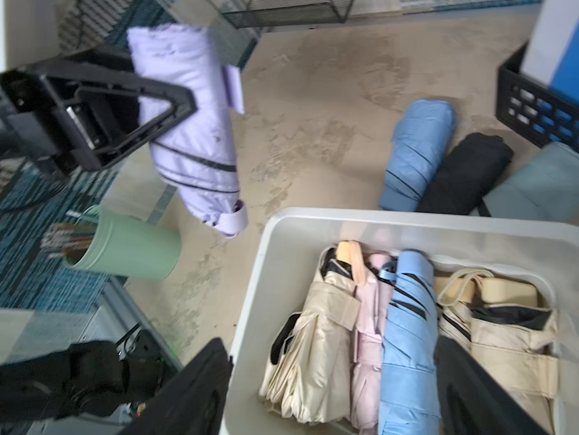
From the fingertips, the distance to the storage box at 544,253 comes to 21 centimeters.
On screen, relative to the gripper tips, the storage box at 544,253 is higher.
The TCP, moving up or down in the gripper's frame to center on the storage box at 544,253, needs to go 5 centimeters down.
